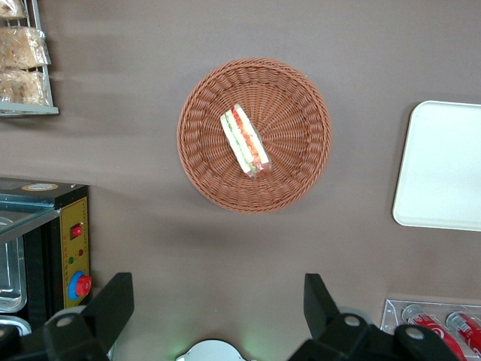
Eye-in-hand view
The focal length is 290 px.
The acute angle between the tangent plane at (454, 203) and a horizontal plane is 1°.
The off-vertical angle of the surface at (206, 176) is 33°.
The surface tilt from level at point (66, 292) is 82°.
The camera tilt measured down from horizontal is 79°.
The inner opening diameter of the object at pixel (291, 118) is 27.5 cm.
